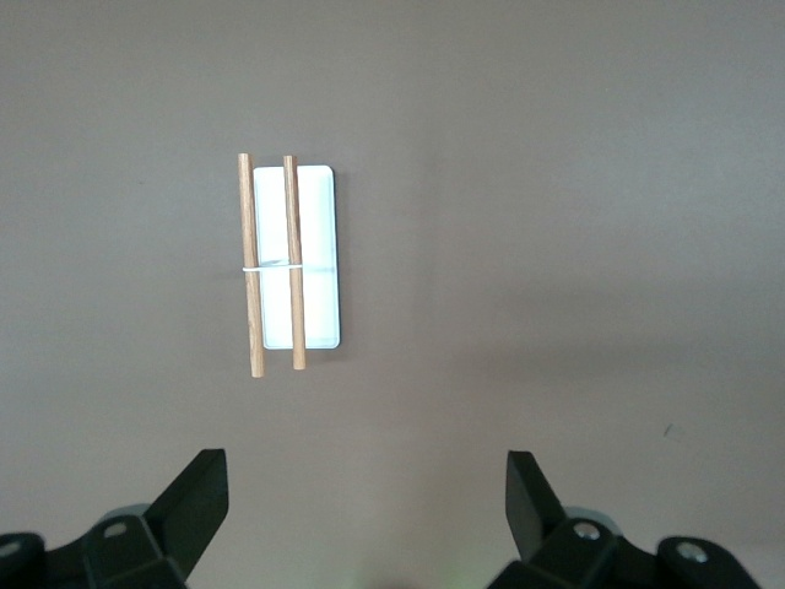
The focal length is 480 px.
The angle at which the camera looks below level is 83°.
